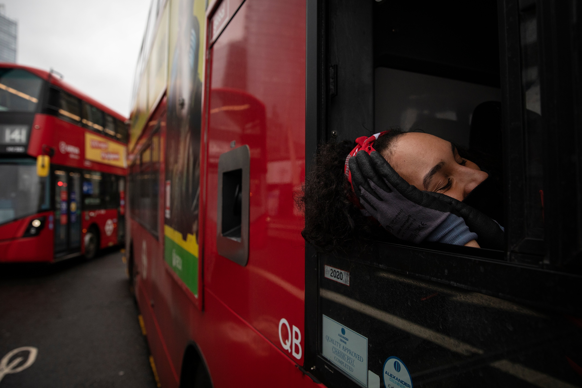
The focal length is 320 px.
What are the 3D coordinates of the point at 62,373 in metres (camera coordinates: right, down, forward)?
(-2.44, 1.92, 3.47)

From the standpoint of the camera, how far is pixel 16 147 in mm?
7109

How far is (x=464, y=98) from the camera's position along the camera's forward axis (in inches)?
68.1

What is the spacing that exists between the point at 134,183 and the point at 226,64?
19.1 feet

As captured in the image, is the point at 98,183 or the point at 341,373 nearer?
the point at 341,373

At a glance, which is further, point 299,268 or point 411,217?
point 299,268

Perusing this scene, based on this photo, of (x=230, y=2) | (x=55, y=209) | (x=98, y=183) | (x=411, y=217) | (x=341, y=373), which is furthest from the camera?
(x=98, y=183)

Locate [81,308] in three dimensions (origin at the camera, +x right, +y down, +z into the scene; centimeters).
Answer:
(-351, 191, 543)

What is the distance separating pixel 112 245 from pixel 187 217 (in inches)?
390

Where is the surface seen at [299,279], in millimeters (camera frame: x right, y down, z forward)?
(29, 275, 1040)

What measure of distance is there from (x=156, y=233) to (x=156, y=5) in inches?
122

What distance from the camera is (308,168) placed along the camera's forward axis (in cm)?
99

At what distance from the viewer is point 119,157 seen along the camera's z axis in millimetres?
11000

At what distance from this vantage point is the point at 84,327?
467cm

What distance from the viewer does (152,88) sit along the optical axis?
4191 mm

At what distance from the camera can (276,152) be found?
117 cm

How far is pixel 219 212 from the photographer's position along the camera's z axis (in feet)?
5.31

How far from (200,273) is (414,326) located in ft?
4.91

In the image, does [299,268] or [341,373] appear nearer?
[341,373]

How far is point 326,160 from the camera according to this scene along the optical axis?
89cm

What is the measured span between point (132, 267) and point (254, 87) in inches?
241

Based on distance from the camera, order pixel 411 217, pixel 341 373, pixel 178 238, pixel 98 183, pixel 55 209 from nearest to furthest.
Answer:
pixel 411 217, pixel 341 373, pixel 178 238, pixel 55 209, pixel 98 183

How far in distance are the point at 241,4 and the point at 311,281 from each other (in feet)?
4.04
